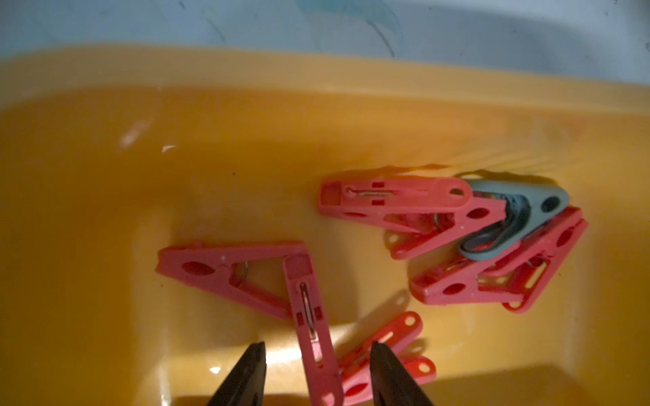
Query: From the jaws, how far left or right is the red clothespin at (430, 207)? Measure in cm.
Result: That's 4.6 cm right.
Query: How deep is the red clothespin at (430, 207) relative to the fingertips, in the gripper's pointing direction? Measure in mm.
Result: 22 mm in the pointing direction.
